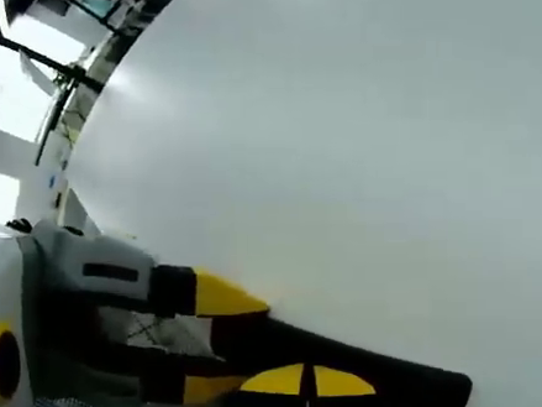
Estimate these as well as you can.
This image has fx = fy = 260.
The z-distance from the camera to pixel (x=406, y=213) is 125 mm.
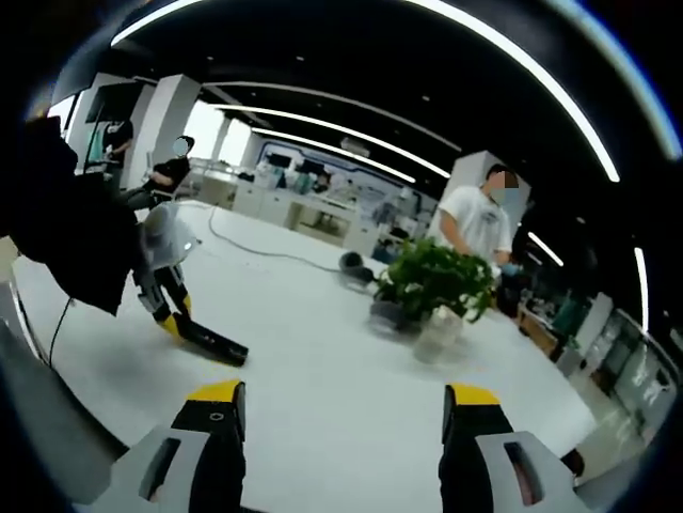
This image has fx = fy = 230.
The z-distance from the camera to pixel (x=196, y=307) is 384 mm.
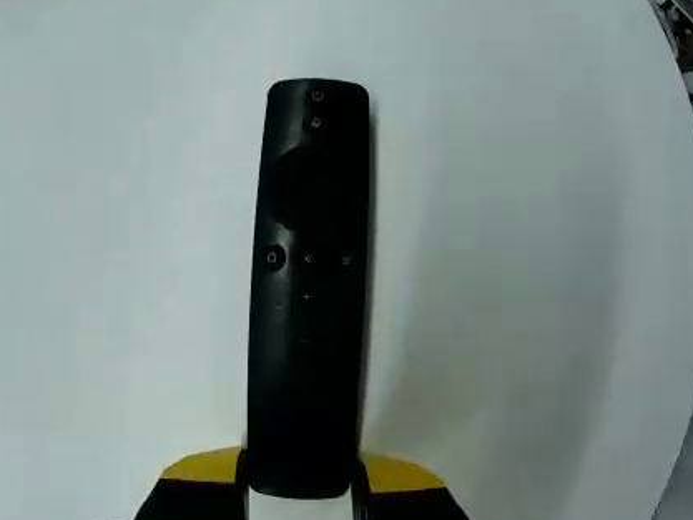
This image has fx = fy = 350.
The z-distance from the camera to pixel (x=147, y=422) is 119 mm.
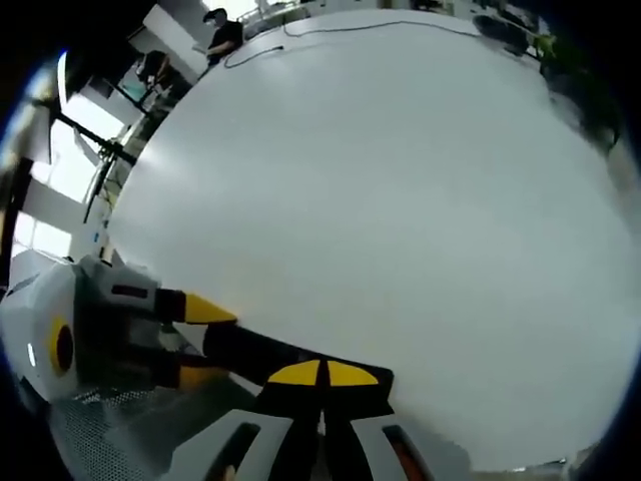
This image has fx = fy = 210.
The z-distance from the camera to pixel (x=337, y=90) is 204 mm.
